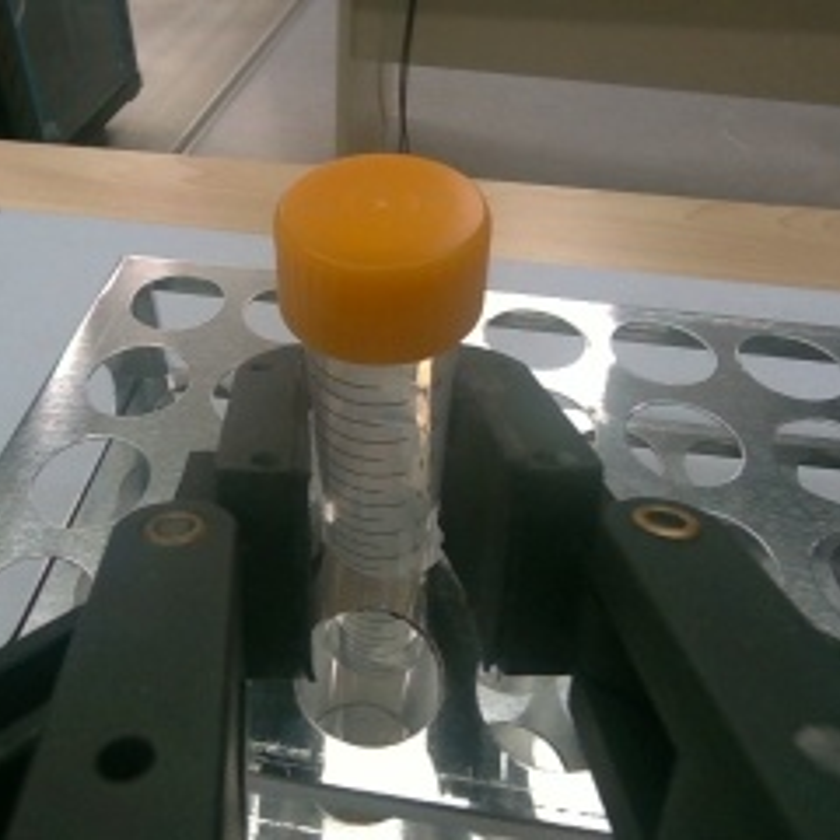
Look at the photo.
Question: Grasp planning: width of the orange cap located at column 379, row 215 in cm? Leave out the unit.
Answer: 1.8

